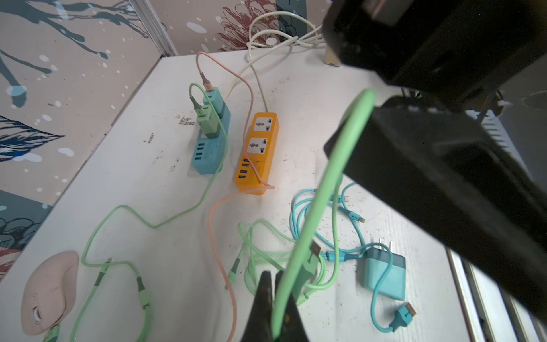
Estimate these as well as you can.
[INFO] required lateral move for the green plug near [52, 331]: left
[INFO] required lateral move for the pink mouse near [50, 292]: left
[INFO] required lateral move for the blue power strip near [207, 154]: left
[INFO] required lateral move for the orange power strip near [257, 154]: left
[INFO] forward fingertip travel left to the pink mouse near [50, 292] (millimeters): 110
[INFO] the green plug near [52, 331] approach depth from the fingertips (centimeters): 8.5
